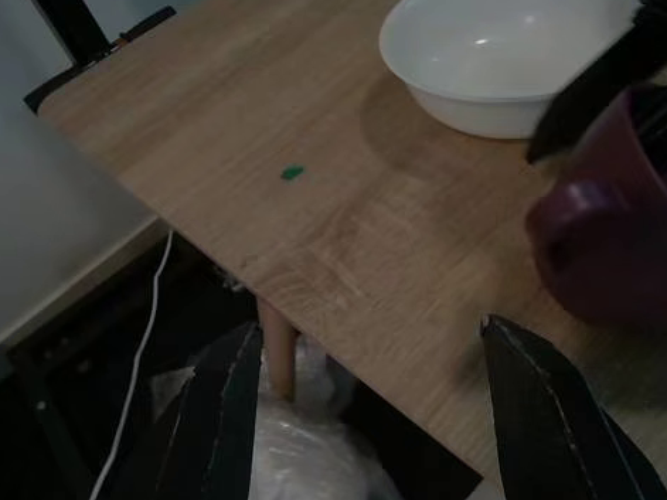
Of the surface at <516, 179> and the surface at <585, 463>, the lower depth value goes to the surface at <585, 463>.
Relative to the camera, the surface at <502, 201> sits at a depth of 290 millimetres.
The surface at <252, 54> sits 450 millimetres from the camera.
